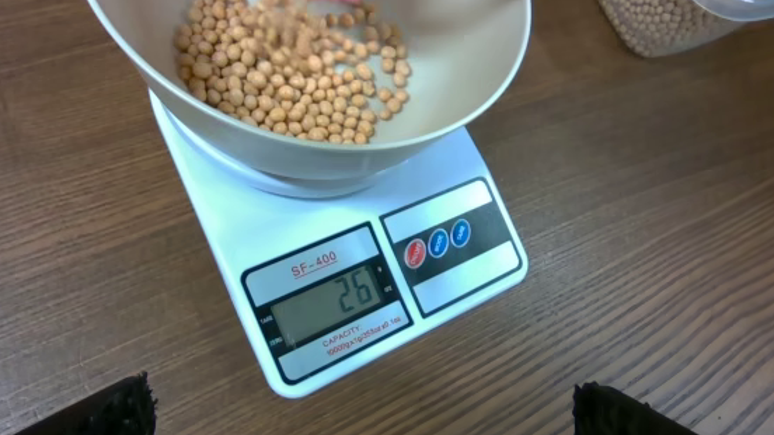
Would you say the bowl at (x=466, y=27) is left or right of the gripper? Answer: right
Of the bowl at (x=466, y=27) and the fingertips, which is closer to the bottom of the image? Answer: the fingertips
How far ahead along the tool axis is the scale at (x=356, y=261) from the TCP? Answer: approximately 12.5 centimetres
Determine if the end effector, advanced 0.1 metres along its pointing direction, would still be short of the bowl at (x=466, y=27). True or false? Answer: true
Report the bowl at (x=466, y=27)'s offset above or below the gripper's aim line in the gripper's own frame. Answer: 7.0 centimetres up
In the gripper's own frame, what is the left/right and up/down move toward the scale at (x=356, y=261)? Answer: 0.8 centimetres to the left, 3.3 centimetres down
